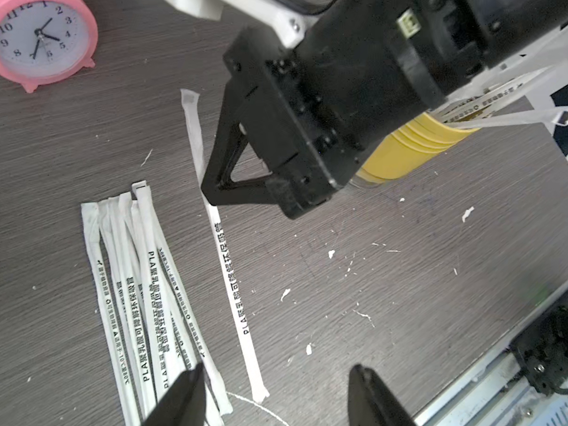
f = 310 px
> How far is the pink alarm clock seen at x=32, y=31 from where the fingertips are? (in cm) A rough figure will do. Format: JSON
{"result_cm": 37}
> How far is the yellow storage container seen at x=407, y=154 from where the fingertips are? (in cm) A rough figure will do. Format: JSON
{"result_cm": 29}
